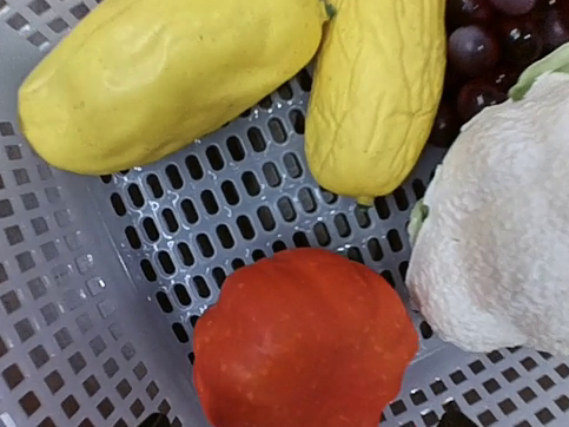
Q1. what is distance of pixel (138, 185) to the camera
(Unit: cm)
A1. Looks like 16.4 centimetres.

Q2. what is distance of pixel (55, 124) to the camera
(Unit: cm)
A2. Looks like 11.6 centimetres.

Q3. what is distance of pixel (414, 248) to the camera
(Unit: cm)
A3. Looks like 13.9 centimetres.

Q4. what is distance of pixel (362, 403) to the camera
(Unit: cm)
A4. Looks like 11.8 centimetres.

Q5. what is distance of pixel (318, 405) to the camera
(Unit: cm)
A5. Looks like 11.2 centimetres.

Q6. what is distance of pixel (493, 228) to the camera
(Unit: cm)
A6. Looks like 10.5 centimetres.

